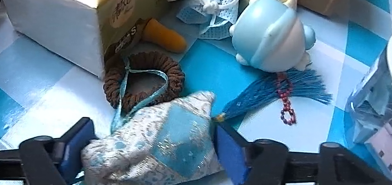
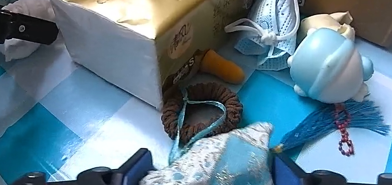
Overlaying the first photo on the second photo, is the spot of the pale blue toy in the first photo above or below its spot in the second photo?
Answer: above
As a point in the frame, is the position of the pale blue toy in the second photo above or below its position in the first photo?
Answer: below
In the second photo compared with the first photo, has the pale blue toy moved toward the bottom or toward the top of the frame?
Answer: toward the bottom
